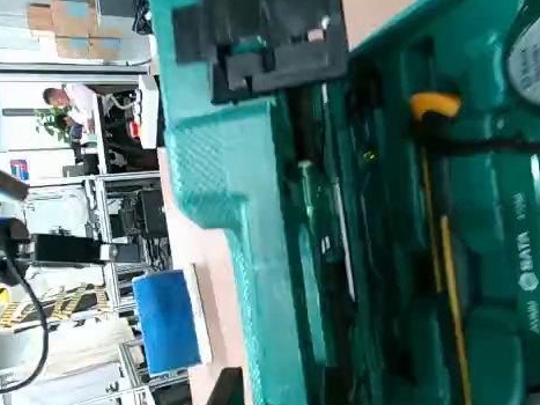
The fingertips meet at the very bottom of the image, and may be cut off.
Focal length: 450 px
1. How big is the sideways gap from the hand to the yellow-handled hammer at x=446, y=229, and which way? Reply in plain English.
Roughly 9.4 cm to the right for the yellow-handled hammer at x=446, y=229.
2. Depth to the yellow-handled hammer at x=446, y=229, please. Tell me briefly.
It's roughly 28.0 cm from the lens.
3. Which way in the onboard image, up or down, gets the tool pointing at the yellow-handled hammer at x=446, y=229? Tell me briefly.
Up in the wrist-cam view.
